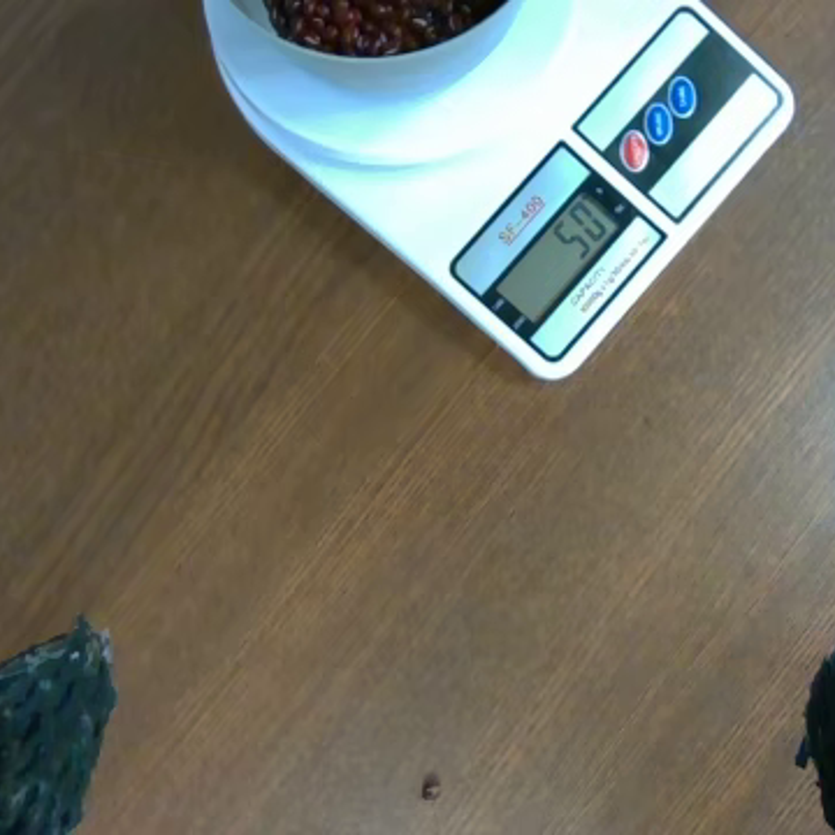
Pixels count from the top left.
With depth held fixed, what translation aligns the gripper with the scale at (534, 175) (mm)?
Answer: 24 millimeters right; 29 millimeters up
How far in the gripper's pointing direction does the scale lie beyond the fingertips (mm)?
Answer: about 229 millimeters
